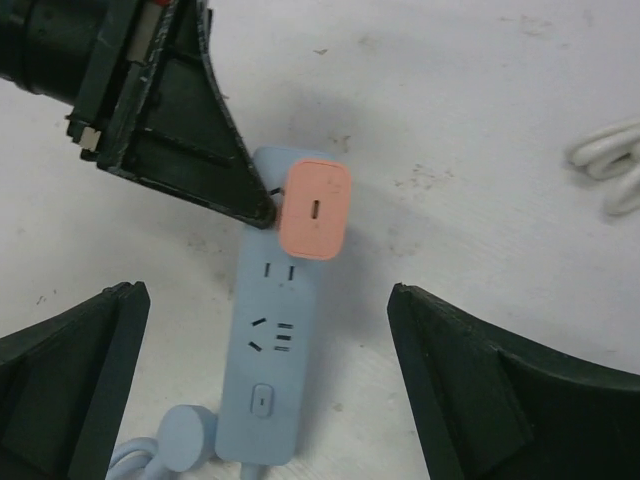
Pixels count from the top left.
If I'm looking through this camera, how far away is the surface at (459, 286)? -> 27.5 centimeters
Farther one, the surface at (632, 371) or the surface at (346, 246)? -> The surface at (346, 246)
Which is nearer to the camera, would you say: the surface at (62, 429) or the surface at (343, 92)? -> The surface at (62, 429)
